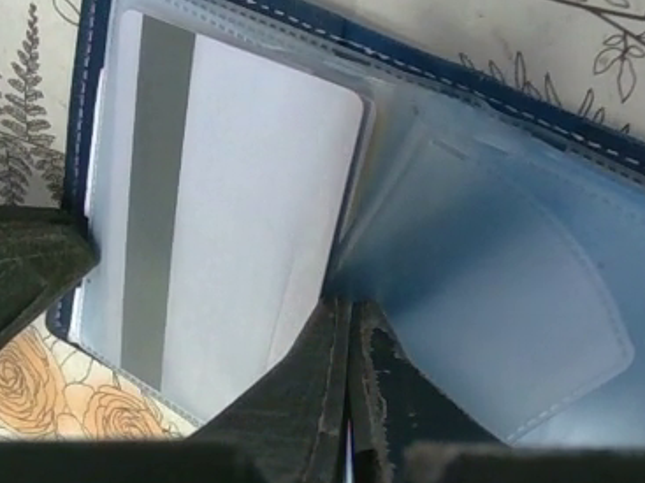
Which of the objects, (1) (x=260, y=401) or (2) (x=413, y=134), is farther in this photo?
(2) (x=413, y=134)

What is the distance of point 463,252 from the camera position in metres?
0.14

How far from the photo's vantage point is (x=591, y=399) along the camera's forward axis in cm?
13.6

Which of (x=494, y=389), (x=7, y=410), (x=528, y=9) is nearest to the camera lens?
(x=528, y=9)

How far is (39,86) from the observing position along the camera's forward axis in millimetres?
177

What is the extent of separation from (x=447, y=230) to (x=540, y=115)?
2.7 cm

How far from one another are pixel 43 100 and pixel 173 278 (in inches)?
2.05

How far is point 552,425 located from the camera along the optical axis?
141 millimetres

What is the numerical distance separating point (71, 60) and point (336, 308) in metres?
0.09

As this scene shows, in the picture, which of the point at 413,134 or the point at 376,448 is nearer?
the point at 376,448

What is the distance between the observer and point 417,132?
13.5cm

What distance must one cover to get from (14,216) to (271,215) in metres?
0.06

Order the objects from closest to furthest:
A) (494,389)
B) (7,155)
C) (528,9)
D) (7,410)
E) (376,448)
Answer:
(376,448), (528,9), (494,389), (7,155), (7,410)

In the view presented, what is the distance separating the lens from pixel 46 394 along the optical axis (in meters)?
0.21

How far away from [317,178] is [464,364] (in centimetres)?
4.5

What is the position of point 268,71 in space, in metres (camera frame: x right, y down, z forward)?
(-0.010, -0.032, 0.142)

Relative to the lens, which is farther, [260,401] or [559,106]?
[559,106]

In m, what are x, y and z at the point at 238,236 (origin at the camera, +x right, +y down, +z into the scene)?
(-0.017, -0.001, 0.158)

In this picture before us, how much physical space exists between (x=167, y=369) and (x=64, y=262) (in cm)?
3.4

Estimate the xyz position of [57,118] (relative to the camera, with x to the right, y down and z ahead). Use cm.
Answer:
(-6.1, -2.9, 17.8)

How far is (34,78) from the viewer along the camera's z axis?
177 millimetres

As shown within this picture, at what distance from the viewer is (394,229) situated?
5.63 inches

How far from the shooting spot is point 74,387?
20.8 cm
